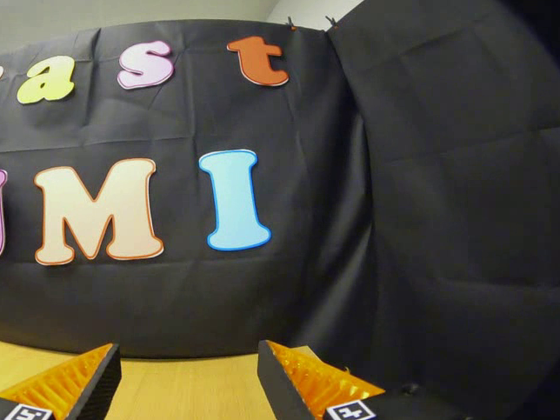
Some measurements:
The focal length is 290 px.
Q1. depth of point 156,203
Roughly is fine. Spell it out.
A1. Sixty-eight centimetres

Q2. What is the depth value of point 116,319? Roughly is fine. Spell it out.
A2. Fifty-nine centimetres

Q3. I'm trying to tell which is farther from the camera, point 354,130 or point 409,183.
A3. Point 354,130

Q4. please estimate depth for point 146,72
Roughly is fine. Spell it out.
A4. Seventy-four centimetres

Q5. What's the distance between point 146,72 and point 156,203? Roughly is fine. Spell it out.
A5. Fifty-two centimetres

